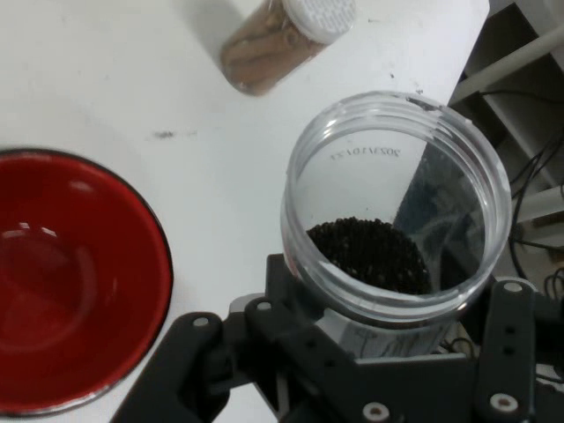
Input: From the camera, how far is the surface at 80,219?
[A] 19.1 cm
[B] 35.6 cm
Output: B
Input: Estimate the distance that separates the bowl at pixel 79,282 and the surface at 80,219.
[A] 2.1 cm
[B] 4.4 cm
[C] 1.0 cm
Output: B
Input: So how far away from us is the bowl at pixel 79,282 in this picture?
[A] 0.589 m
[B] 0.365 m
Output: B
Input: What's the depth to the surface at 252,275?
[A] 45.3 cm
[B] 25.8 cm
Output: A
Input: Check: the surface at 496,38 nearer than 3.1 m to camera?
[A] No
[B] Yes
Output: B
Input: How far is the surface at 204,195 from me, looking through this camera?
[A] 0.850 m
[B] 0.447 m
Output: B
